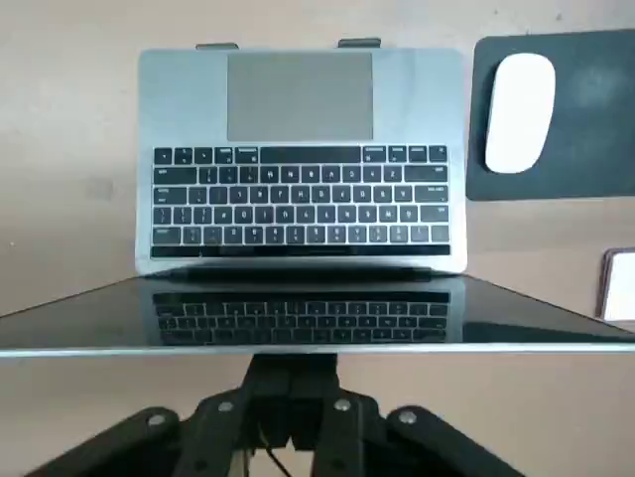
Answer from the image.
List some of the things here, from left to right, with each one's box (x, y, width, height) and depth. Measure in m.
- silver laptop: [136, 48, 330, 226]; 0.354 m
- dark gray mouse pad: [466, 30, 169, 171]; 0.402 m
- white computer mouse: [485, 53, 71, 121]; 0.365 m

